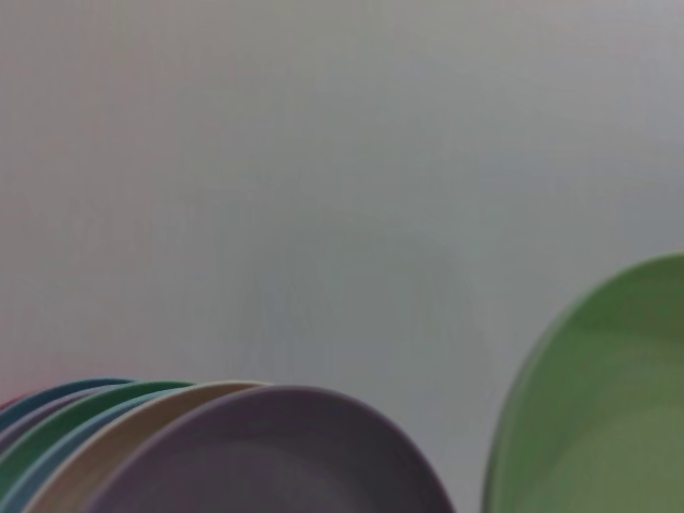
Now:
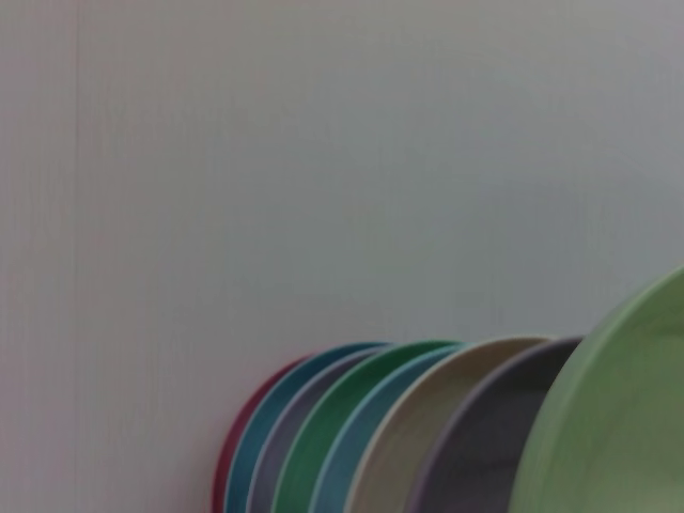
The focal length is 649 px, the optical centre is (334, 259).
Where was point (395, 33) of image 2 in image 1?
[185, 59]
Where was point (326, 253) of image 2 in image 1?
[79, 277]
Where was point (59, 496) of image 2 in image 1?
out of view
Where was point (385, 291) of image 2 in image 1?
[140, 323]
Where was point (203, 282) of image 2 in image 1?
out of view
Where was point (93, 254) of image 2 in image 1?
out of view
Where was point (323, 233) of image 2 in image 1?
[78, 255]
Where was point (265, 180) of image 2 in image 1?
[18, 189]
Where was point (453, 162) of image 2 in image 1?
[230, 198]
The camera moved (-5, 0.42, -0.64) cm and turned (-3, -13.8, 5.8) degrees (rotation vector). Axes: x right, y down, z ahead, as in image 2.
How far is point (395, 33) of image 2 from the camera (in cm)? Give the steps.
Match in image 1: (185, 59)
Lens distortion: small
Without the rotation = (185, 59) rotated by (3, 13.8, -5.8) degrees = (322, 36)
Shift in x = 322 − 395 = -73 px
Pixels from centre = 322 − 334 = -12 px
Depth = (focal length × move right − pixels from centre × move ahead) / shift = (649 × (-5) − (-12) × (-0.64)) / (-73) = (-3245 − 7.68) / (-73) = -3252.68 / (-73) = 44.6 cm
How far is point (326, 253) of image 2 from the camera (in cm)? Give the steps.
Match in image 1: (79, 277)
Lens distortion: small
Without the rotation = (79, 277) rotated by (3, 13.8, -5.8) degrees = (248, 259)
Shift in x = 248 − 326 = -78 px
Pixels from centre = 248 − 334 = -86 px
Depth = (focal length × move right − pixels from centre × move ahead) / shift = (649 × (-5) − (-86) × (-0.64)) / (-78) = (-3245 − 55.04) / (-78) = -3300.04 / (-78) = 42.3 cm
